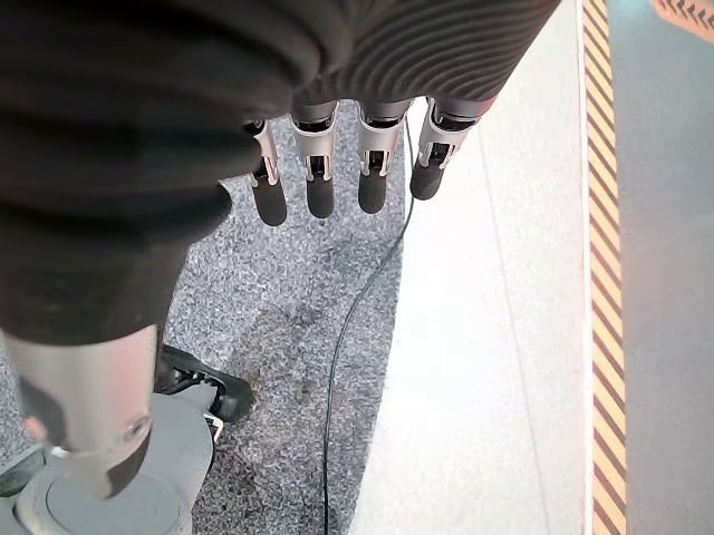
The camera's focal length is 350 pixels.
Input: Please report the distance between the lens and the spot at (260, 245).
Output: Around 56.3 centimetres.
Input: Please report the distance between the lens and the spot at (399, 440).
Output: Around 57.5 centimetres.
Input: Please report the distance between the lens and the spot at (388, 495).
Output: Around 55.6 centimetres.
